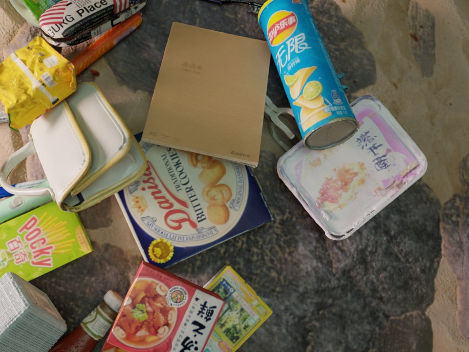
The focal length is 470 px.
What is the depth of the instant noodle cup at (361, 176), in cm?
64.6
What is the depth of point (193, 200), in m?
0.616
